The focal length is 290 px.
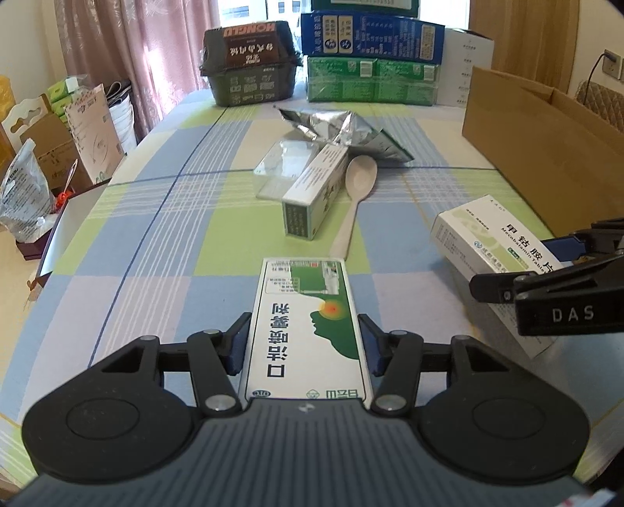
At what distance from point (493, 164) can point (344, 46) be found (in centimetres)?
33.7

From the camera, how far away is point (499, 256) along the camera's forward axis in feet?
0.53

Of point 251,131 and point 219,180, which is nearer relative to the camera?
point 219,180

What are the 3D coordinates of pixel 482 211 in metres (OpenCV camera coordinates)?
(0.134, -0.028, 0.191)

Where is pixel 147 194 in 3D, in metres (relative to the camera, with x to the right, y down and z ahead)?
(-0.203, -0.069, 0.328)

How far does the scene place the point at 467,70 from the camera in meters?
0.47

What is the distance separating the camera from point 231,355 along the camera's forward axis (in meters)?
0.10

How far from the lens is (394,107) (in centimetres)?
50.2

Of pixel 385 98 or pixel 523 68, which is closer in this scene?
pixel 385 98

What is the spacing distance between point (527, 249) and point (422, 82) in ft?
1.50

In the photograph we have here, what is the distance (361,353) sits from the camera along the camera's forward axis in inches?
4.76

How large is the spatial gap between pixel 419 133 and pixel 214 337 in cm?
44.4

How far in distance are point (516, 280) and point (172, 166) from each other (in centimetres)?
41.1

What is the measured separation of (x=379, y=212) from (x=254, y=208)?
128mm

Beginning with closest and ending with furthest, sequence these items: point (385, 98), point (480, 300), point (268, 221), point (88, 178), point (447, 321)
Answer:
point (480, 300)
point (447, 321)
point (268, 221)
point (385, 98)
point (88, 178)

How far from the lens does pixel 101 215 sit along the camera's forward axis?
0.996ft

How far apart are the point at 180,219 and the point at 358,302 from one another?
0.660 ft

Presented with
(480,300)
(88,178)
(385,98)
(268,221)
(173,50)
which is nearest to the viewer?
(480,300)

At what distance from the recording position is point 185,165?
37.2 centimetres

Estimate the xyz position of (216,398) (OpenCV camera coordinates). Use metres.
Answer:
(-0.022, 0.036, 0.061)

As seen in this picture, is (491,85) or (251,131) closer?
(491,85)

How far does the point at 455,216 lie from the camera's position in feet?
0.61

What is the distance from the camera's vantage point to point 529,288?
0.11m
